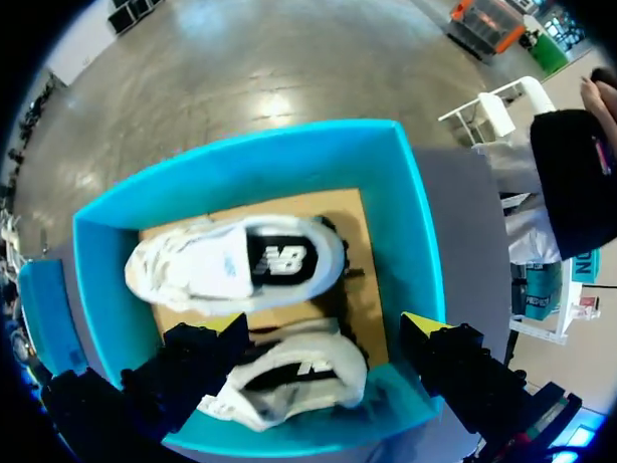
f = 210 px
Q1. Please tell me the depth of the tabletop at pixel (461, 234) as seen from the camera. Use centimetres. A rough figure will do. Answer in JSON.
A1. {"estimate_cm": 29}

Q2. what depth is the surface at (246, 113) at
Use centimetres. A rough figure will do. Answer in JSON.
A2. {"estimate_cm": 113}

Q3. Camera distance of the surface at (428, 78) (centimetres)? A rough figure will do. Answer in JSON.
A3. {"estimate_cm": 121}

